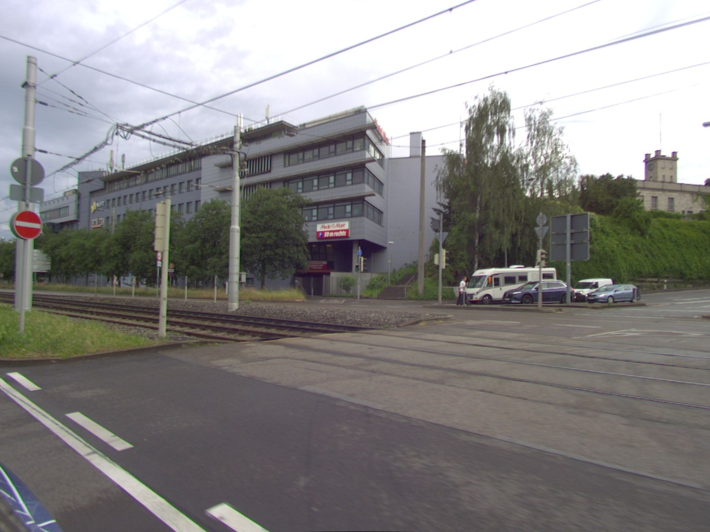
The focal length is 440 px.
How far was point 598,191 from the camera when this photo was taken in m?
59.1

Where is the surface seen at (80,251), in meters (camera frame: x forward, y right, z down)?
(64.14, -39.34, -2.05)

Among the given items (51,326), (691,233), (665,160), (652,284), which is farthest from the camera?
(665,160)

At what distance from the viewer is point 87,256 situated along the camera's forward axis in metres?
62.6

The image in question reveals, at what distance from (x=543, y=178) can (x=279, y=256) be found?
79.2 ft

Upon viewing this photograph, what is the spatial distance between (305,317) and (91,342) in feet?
32.3

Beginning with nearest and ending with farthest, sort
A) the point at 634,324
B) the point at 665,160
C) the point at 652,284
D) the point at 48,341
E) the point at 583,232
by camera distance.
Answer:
the point at 48,341 < the point at 634,324 < the point at 583,232 < the point at 652,284 < the point at 665,160

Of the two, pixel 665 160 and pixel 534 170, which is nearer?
pixel 534 170

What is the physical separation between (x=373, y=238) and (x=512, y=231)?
57.1ft

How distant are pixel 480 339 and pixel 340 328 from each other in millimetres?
5374

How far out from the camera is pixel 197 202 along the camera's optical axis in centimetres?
7099

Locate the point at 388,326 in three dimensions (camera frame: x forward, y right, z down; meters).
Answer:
(14.79, 1.13, 1.96)

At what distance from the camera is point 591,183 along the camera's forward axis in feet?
196

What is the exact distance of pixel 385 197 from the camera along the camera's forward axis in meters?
57.2

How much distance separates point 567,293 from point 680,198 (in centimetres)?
5750

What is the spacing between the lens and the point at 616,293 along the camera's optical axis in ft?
104

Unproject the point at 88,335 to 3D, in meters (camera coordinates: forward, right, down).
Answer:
(8.77, -5.22, 1.32)

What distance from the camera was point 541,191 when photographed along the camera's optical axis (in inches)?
1544

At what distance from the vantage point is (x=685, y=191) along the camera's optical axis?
6835 centimetres

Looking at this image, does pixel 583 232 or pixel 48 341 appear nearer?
pixel 48 341

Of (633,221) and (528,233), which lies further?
(633,221)

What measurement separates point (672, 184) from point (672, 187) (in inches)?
21.9

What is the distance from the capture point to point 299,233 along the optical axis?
44870mm
